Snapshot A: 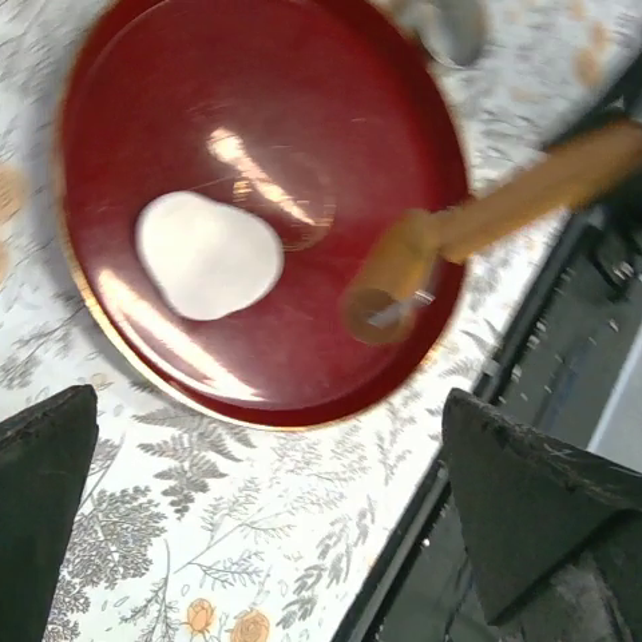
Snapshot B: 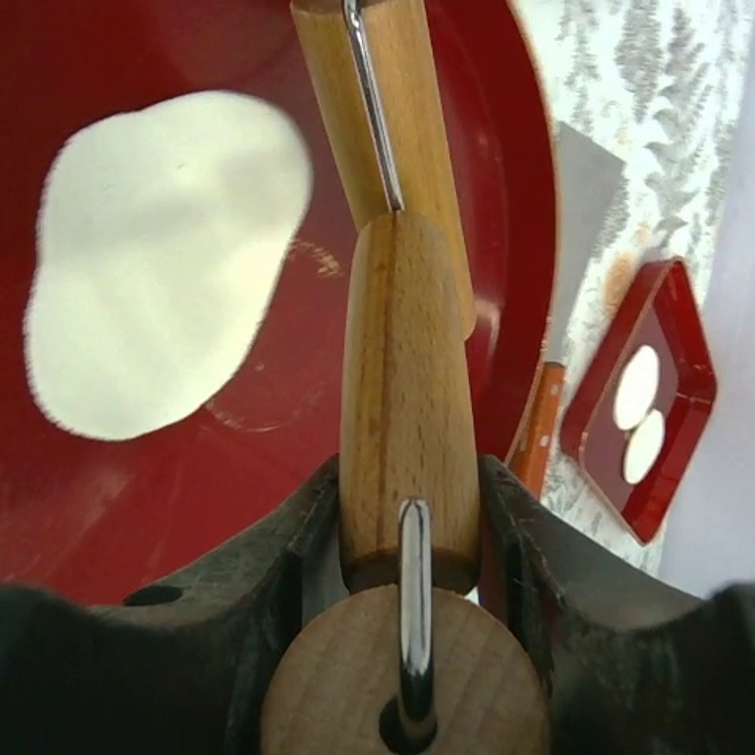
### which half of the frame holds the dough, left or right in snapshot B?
left

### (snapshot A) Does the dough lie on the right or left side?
left

